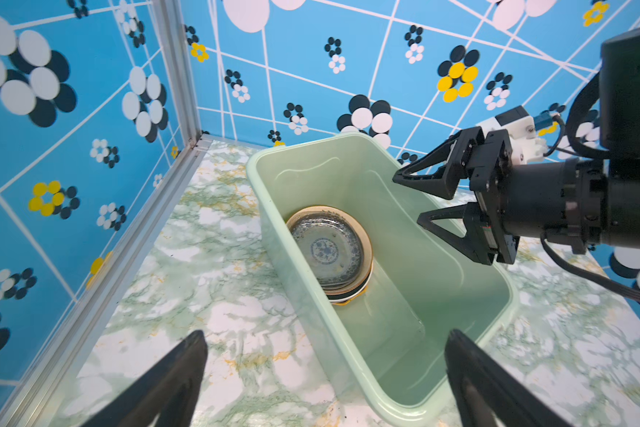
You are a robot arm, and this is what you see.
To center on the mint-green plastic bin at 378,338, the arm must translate right.
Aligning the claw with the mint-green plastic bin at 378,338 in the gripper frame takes 10 centimeters to the right and 30 centimeters down.
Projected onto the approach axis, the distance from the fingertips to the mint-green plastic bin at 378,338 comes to 22 centimeters.
